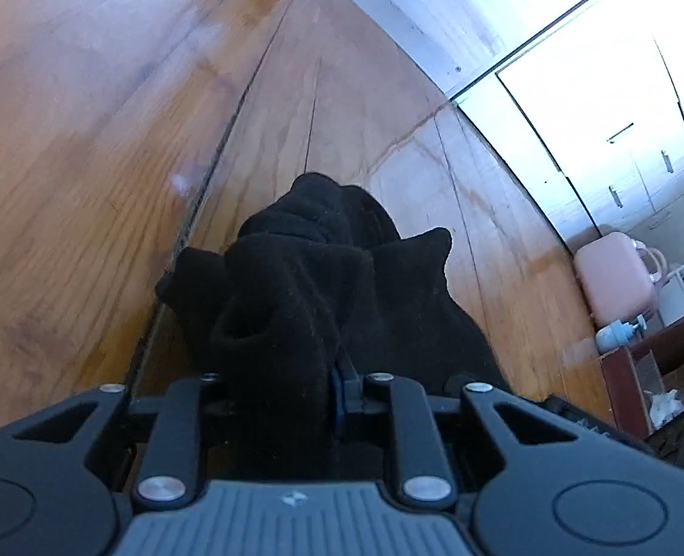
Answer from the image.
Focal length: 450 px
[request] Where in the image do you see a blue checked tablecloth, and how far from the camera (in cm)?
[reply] not in frame
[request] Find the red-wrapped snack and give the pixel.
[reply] not found
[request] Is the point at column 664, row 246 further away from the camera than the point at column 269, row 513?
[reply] yes
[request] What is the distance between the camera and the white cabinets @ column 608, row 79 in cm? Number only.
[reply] 97.1
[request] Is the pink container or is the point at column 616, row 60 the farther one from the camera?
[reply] pink container
